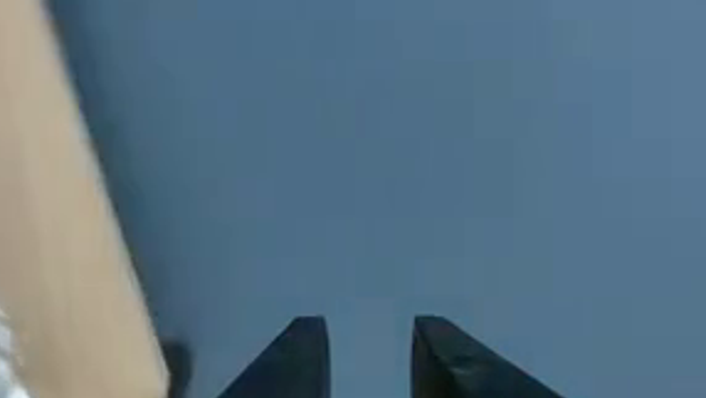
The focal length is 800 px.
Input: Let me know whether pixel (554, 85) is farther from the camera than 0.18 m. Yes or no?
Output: Yes.
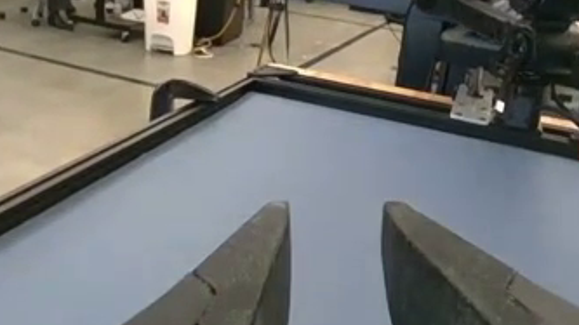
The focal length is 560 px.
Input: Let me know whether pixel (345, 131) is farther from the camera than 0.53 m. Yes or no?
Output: Yes.
